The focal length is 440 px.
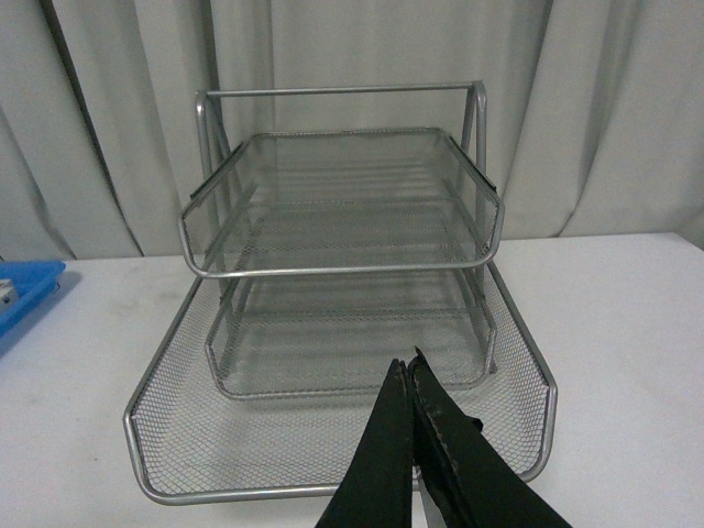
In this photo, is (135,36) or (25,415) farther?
(135,36)

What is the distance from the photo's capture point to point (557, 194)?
25.38 inches

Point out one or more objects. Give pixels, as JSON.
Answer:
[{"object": "rack", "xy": [342, 331]}]

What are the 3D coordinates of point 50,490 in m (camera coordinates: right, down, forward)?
(-0.250, 0.183, 0.360)

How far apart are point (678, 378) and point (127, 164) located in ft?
2.31

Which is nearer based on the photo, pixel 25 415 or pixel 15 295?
pixel 25 415

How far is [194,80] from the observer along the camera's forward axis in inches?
21.28

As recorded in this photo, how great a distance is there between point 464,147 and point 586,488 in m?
0.38

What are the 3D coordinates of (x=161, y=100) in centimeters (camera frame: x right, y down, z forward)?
(-24.0, -21.2, 54.7)

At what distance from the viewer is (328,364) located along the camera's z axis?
18.31 inches

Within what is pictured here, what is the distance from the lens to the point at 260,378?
17.69 inches

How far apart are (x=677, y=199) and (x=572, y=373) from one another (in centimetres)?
37.8

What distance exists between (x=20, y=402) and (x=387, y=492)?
0.53 m

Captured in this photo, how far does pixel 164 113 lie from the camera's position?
0.56 metres

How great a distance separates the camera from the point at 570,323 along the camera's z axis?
52.3 centimetres

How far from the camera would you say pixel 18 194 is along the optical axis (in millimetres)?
609

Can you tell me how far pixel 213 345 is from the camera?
42.7cm

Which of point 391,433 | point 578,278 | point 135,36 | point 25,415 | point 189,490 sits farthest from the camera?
point 578,278
